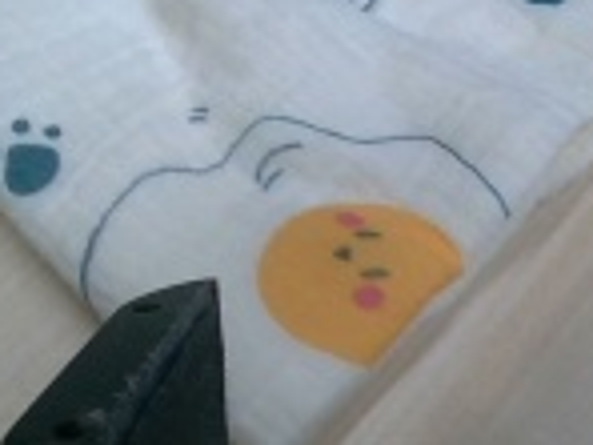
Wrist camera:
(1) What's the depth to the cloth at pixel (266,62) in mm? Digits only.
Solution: 173
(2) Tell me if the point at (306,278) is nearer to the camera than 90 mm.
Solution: no
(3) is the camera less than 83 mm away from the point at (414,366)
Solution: no
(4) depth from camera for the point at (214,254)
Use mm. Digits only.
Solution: 153
